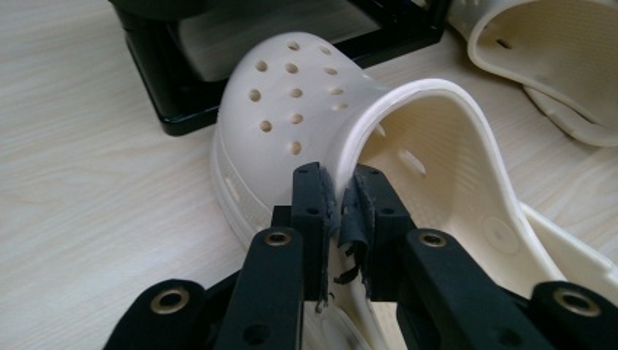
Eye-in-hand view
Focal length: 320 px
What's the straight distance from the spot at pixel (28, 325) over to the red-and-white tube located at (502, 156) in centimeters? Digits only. no red-and-white tube visible
Where in the image do you see a clog, and how far from the camera (in centimeters)? (292, 102), 15.3 centimeters
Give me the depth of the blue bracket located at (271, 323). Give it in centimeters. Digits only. no blue bracket visible
